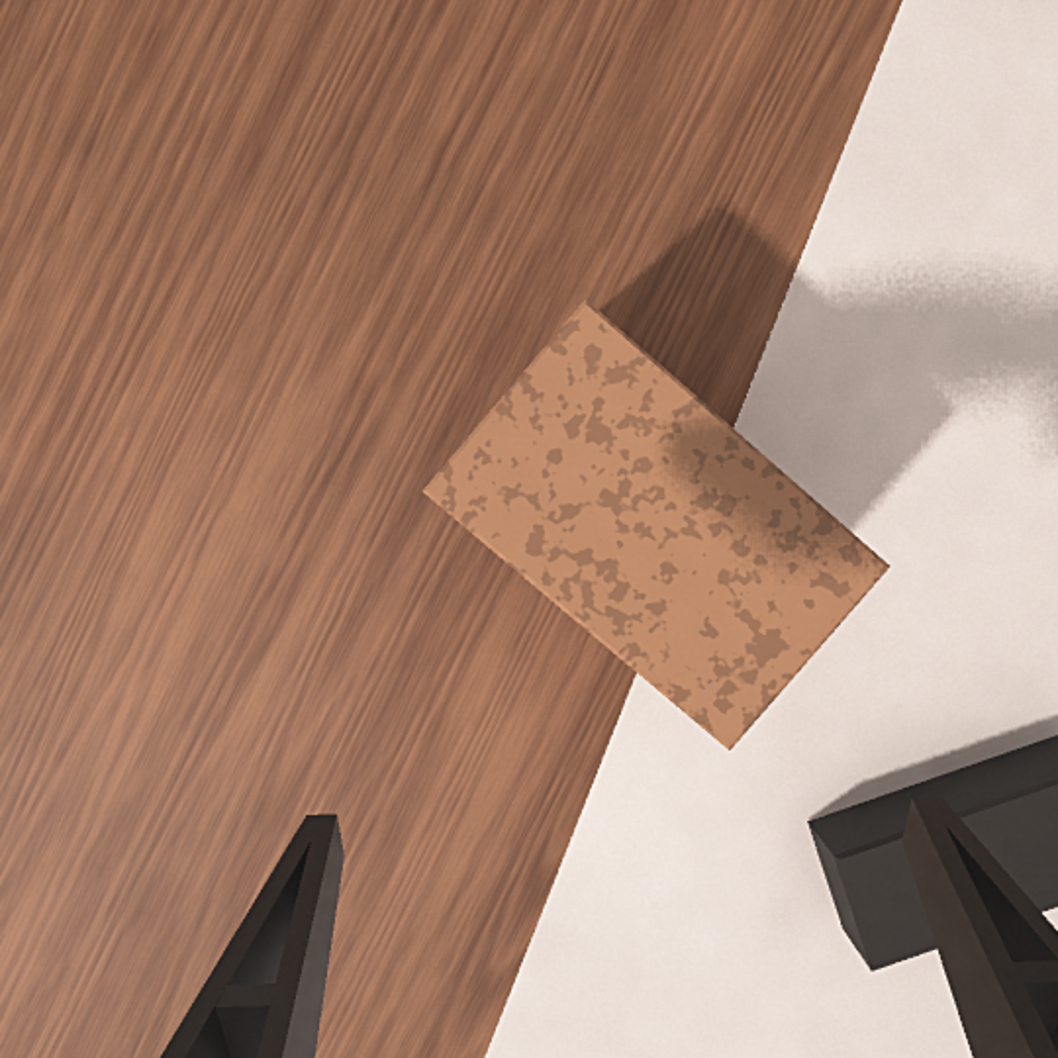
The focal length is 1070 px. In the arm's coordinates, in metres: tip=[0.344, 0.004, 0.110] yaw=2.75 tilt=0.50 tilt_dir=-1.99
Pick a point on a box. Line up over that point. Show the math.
Box: pixel (657, 526)
Going straight down, the gripper lands at: (562, 605)
Offset right in the image ≈ 0.017 m
Offset up in the image ≈ 0.027 m
Image right, in the arm's axes = (cos(yaw), sin(yaw)) = (cos(2.75), sin(2.75)) = (-0.924, 0.382)
Image up, in the arm's axes = (-sin(yaw), cos(yaw)) = (-0.382, -0.924)
Move = offset right * image right + offset up * image up = 0.017 * (-0.924, 0.382) + 0.027 * (-0.382, -0.924) = (-0.026, -0.018) m
Target = tip + move = (0.344, 0.004) + (-0.026, -0.018) = (0.318, -0.014) m
Distance to move = sqrt((-0.026)^2 + (-0.018)^2) = 0.032 m
Lined up to begin with (within 0.02 m)? 0.032 >= 0.02, so no
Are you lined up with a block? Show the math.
Block: pixel (1015, 810)
Going straight down, the gripper lands at: (562, 605)
Offset right in the image ≈ 0.113 m
Offset up in the image ≈ -0.051 m
Image right, in the arm's axes = (cos(yaw), sin(yaw)) = (cos(2.75), sin(2.75)) = (-0.924, 0.382)
Image up, in the arm's axes = (-sin(yaw), cos(yaw)) = (-0.382, -0.924)
Move = offset right * image right + offset up * image up = 0.113 * (-0.924, 0.382) + (-0.051) * (-0.382, -0.924) = (-0.085, 0.090) m
Target = tip + move = (0.344, 0.004) + (-0.085, 0.090) = (0.259, 0.094) m
Distance to move = sqrt((-0.085)^2 + 0.090^2) = 0.124 m
Lined up (within 0.02 m)? 0.124 >= 0.02, so no
